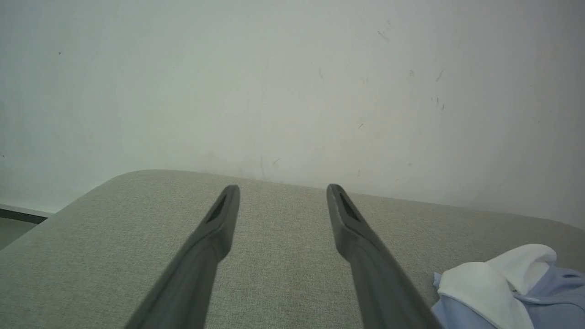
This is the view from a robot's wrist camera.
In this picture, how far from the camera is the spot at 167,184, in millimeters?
about 425 mm
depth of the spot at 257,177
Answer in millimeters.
about 631 mm
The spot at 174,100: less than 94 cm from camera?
yep
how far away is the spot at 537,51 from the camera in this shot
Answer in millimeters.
about 463 mm
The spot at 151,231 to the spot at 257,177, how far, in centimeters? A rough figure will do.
about 35 cm
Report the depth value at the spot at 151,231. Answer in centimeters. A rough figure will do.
about 30 cm
